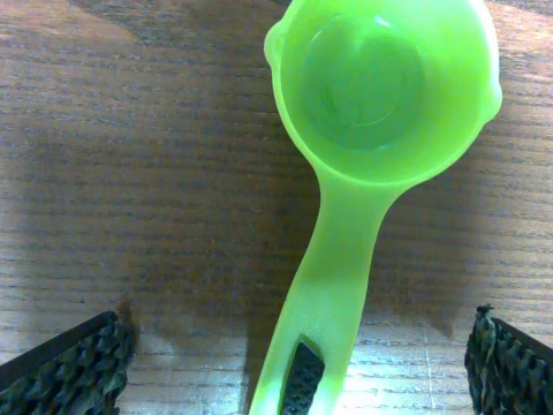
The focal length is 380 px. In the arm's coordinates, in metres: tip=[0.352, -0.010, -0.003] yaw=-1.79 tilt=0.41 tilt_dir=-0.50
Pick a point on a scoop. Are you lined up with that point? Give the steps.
Scoop: pixel (375, 80)
Spot straight below the gripper: (298, 340)
Gap right in the image ≈ 0.019 m
Gap up in the image ≈ 0.066 m
Image right, in the arm's axes = (cos(yaw), sin(yaw)) = (cos(-1.79), sin(-1.79)) = (-0.217, -0.976)
Image up, in the arm's axes = (-sin(yaw), cos(yaw)) = (0.976, -0.217)
Move = gap right × image right + gap up × image up = 0.019 × (-0.217, -0.976) + 0.066 × (0.976, -0.217) = (0.060, -0.033) m
Target = tip + move = (0.352, -0.010) + (0.060, -0.033) = (0.412, -0.043) m
Distance to move = √(0.060² + (-0.033)²) = 0.068 m
Lined up (within 0.02 m)? 0.068 ≥ 0.02, so no
